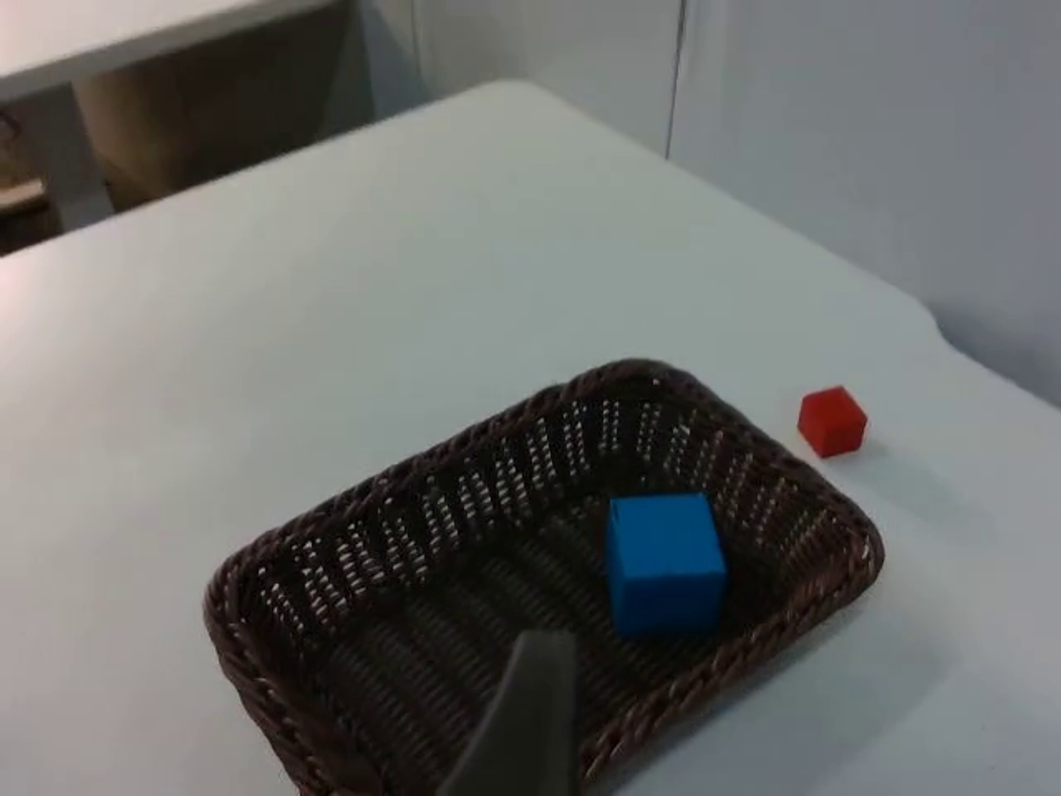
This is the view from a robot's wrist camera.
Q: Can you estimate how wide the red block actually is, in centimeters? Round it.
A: 4
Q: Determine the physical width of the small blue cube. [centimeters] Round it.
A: 6
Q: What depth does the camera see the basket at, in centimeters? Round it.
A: 52
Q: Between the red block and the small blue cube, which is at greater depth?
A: red block
